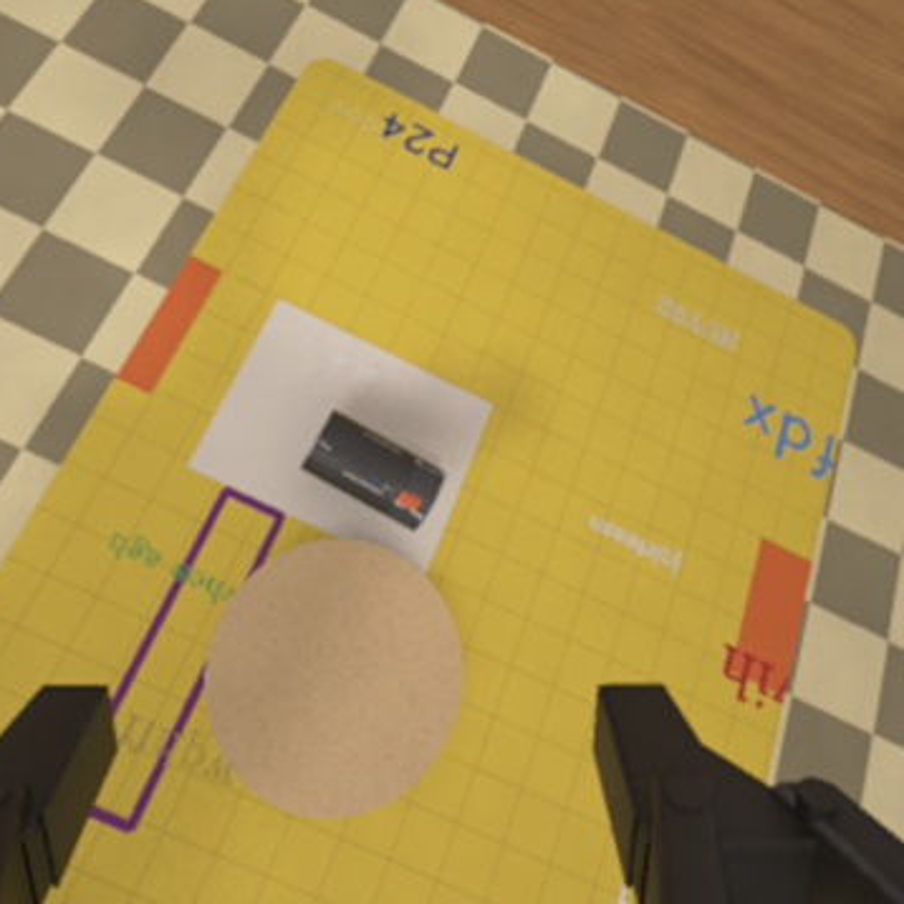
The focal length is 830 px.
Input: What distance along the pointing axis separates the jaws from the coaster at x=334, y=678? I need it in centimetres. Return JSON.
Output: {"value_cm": 15.0}
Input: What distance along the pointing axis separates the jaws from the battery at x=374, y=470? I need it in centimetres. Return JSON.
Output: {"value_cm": 18.0}
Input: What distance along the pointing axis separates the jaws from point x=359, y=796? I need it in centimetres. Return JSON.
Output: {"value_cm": 12.8}
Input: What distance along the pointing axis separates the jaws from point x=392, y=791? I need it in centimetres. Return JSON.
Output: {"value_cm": 13.1}
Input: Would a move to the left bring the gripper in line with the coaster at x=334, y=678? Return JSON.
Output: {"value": true}
